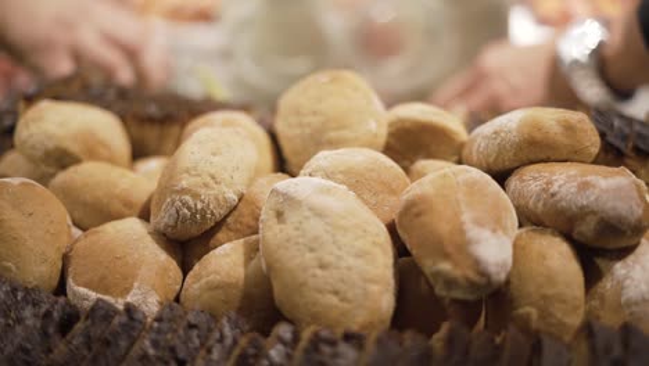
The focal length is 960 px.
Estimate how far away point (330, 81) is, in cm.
67.5
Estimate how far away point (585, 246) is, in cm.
54.8
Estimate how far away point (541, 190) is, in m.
0.551
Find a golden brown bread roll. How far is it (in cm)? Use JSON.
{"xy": [326, 257], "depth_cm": 52.1}
